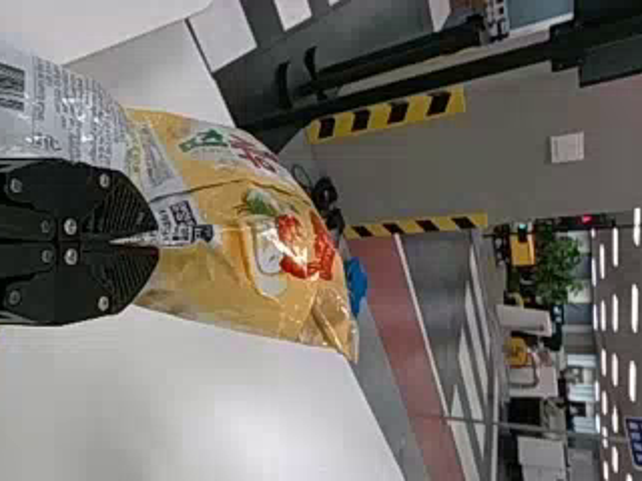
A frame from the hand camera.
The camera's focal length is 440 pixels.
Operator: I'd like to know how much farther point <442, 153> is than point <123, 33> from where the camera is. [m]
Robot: Taking point <123, 33> as the reference, point <442, 153> is farther away by 1.8 m.
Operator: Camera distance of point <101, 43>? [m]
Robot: Point <101, 43> is at a depth of 0.3 m.
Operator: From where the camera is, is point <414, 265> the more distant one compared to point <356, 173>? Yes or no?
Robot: Yes.
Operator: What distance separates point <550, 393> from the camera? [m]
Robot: Point <550, 393> is at a depth of 9.1 m.
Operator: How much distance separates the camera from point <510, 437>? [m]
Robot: Point <510, 437> appears at a camera distance of 9.0 m.
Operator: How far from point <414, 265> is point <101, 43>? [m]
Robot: Point <414, 265> lies at a distance from point <101, 43> of about 3.8 m.
